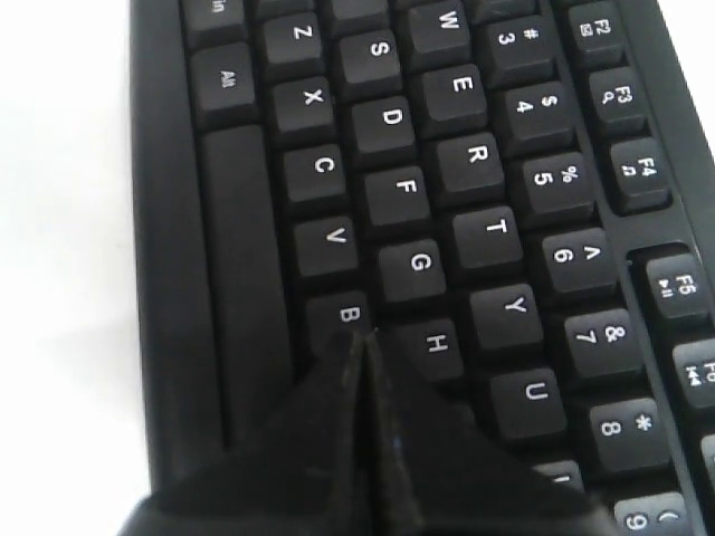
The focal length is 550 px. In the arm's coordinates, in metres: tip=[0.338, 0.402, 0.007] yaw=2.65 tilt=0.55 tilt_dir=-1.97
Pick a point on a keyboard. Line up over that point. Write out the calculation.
Keyboard: at (447, 169)
Spot straight below the gripper: (364, 398)
Gap right in the image ~ 0.019 m
Gap up in the image ~ 0.054 m
Image right, in the arm's axes = (cos(yaw), sin(yaw)) = (cos(2.65), sin(2.65)) = (-0.882, 0.472)
Image up, in the arm's axes = (-sin(yaw), cos(yaw)) = (-0.472, -0.882)
Move = gap right * image right + gap up * image up = 0.019 * (-0.882, 0.472) + 0.054 * (-0.472, -0.882) = (-0.042, -0.039) m
Goal = tip + move = (0.338, 0.402) + (-0.042, -0.039) = (0.296, 0.363) m
Length of the move = sqrt((-0.042)**2 + (-0.039)**2) = 0.057 m
Lined up before the move (within 0.02 m)? 0.057 >= 0.02, so no
